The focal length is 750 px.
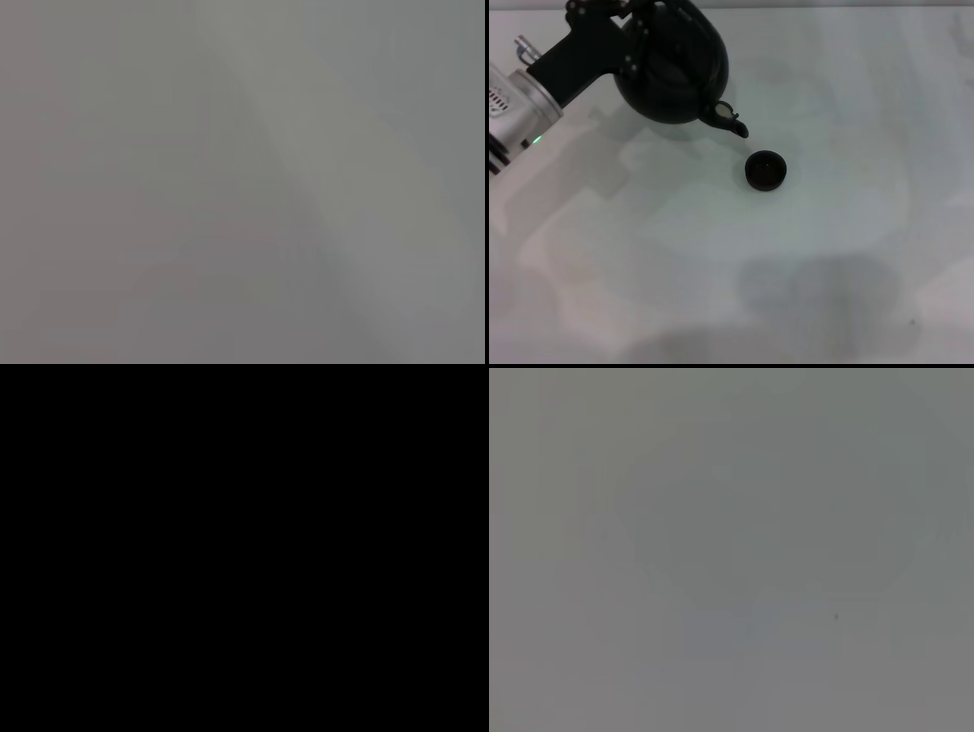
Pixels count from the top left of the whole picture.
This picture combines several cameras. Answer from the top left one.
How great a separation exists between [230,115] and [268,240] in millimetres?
74

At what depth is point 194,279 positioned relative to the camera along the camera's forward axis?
0.391 meters

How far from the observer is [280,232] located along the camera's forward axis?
16.60 inches

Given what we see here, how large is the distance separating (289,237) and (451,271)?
0.120 meters

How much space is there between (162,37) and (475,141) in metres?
0.236

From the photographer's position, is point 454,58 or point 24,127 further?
point 454,58

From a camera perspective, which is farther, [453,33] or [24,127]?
[453,33]

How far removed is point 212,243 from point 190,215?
1.9 cm

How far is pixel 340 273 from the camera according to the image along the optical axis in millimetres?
434

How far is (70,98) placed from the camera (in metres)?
0.381

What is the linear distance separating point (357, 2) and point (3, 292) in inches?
11.59

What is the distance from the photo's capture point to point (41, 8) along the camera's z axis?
38.5 cm

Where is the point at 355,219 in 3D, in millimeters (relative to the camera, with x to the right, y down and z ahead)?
(68, 23, 450)

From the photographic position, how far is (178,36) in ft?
1.383

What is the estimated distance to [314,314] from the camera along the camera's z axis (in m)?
0.417

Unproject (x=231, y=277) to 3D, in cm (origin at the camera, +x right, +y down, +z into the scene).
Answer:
(-0.6, 5.0, 40.1)

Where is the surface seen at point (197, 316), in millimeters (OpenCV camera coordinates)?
(-23, 68, 386)

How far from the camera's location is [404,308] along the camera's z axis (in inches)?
17.64

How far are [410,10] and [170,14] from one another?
7.46 inches

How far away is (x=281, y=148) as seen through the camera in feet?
1.435
